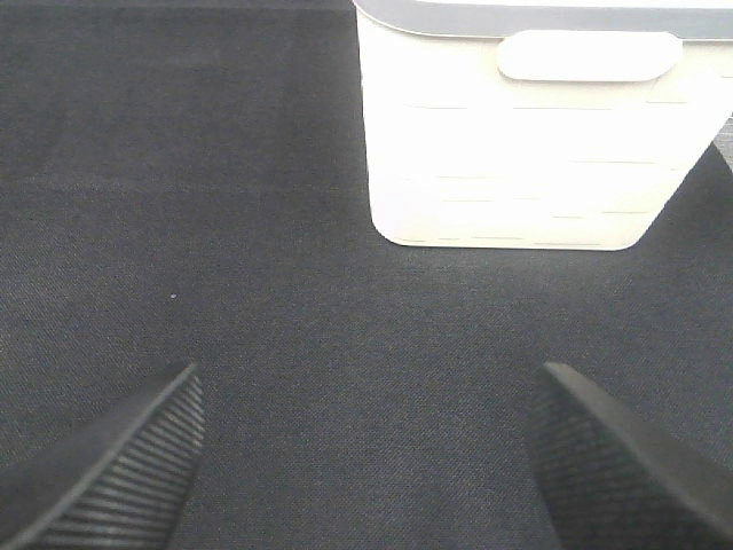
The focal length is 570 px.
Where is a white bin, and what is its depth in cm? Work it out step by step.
Location: (527, 138)
Opposite edges: (364, 125), (723, 125)
Size in pixels = 723 - 364 = 359 px
True size ~ 21.0 cm
Distance from the camera = focal length * true size / size in pixels = 570 * 21.0 / 359 = 33.3 cm
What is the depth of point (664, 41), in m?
0.286
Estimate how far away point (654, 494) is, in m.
0.078
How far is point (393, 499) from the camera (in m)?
0.335
